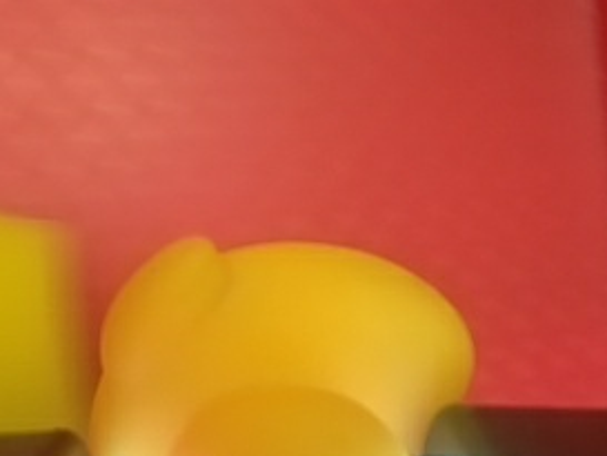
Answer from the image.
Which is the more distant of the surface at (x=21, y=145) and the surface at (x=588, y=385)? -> surface at (x=588, y=385)
